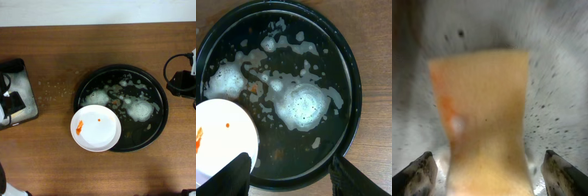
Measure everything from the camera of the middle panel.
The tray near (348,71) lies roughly 23.3 cm from the fingertips.
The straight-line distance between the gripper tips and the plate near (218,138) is 33.8 cm.
